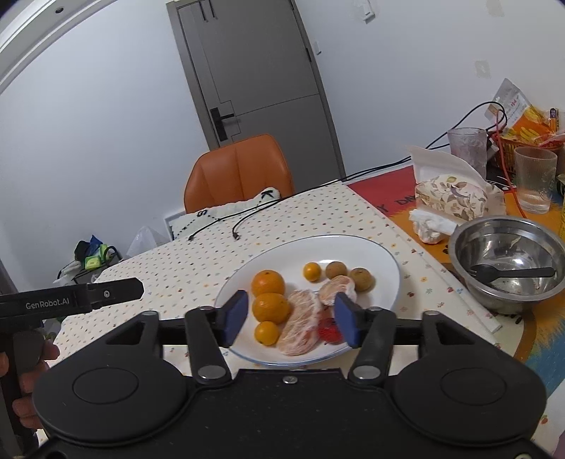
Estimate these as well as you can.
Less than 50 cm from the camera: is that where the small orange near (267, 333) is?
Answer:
Yes
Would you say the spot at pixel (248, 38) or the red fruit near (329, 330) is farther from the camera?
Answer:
The spot at pixel (248, 38)
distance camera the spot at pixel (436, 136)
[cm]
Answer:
83.4 cm
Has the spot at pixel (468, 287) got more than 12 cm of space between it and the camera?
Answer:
Yes
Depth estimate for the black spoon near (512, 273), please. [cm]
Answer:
21.5 cm
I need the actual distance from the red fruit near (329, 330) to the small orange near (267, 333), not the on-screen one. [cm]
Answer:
6.3 cm
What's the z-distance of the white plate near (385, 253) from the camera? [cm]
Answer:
28.5 cm
